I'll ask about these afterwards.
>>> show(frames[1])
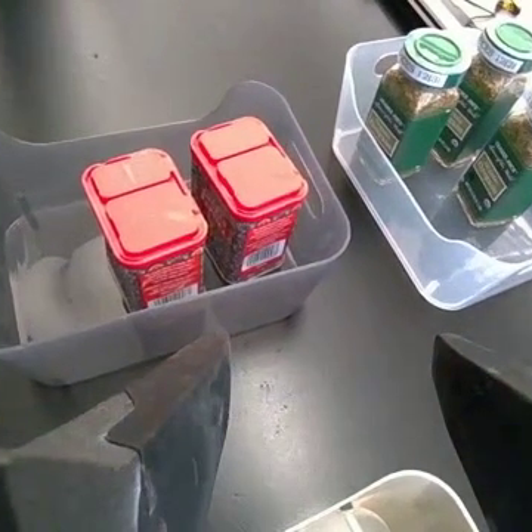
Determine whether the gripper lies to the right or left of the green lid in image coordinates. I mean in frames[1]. left
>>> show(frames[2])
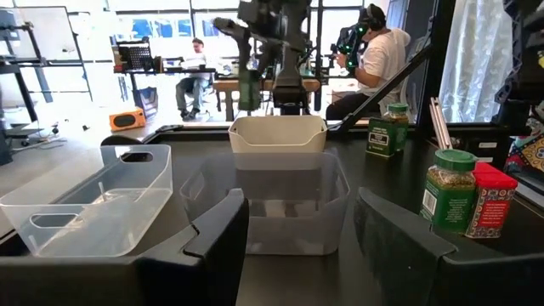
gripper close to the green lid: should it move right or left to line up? right
